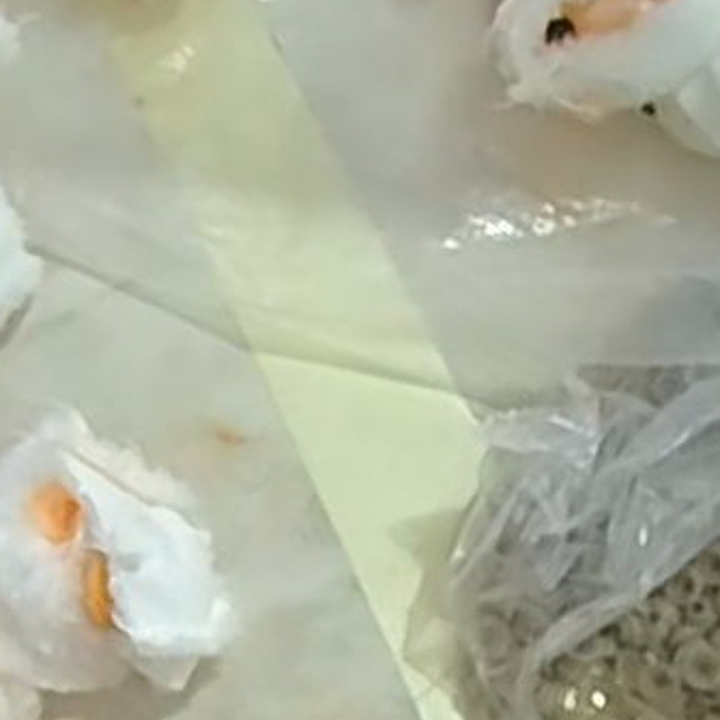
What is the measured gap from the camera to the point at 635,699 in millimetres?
328

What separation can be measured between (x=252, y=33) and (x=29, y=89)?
66 mm

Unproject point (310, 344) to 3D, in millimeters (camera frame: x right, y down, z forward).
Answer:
(-12, -4, 369)

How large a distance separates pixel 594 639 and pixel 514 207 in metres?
0.12

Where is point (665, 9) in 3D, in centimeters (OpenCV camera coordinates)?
(7.4, -8.6, 37.0)

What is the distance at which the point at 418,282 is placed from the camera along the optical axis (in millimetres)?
373

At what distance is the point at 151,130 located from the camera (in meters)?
0.40

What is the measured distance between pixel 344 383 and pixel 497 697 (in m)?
0.09

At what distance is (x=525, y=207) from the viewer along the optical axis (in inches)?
15.14

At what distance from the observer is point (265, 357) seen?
14.45 inches

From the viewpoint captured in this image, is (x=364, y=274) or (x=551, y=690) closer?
(x=551, y=690)

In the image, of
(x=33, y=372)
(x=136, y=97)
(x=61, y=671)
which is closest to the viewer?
(x=61, y=671)

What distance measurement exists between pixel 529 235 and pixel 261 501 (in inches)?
3.84

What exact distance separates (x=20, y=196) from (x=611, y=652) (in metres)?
0.18

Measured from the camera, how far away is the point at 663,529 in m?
0.31

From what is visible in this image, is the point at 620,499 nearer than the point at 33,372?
Yes

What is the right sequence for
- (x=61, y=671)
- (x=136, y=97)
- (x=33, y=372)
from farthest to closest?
(x=136, y=97) → (x=33, y=372) → (x=61, y=671)

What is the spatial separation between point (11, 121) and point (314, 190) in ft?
0.27

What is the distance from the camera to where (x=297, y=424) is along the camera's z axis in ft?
1.18

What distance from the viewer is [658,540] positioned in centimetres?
31.3

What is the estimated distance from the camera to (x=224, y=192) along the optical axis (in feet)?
1.26

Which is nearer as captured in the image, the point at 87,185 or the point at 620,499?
the point at 620,499

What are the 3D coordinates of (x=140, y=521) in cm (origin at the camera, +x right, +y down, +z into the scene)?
(-4.7, 3.4, 31.2)
